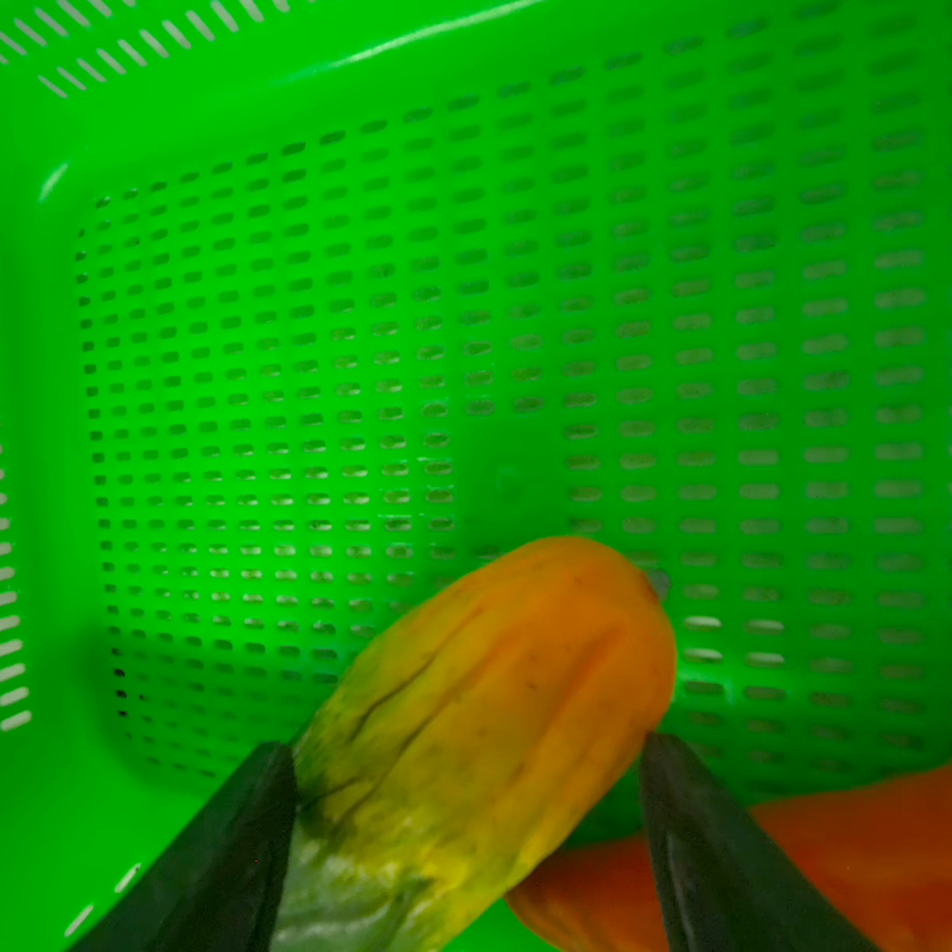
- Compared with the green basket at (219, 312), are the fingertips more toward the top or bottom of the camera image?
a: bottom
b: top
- a
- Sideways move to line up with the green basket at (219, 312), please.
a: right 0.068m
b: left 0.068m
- b
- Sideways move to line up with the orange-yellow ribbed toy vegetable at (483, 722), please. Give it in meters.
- Right 0.005m.
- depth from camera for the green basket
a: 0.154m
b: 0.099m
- a
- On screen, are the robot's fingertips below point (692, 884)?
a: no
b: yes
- a
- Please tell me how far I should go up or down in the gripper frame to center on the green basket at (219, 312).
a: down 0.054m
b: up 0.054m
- b
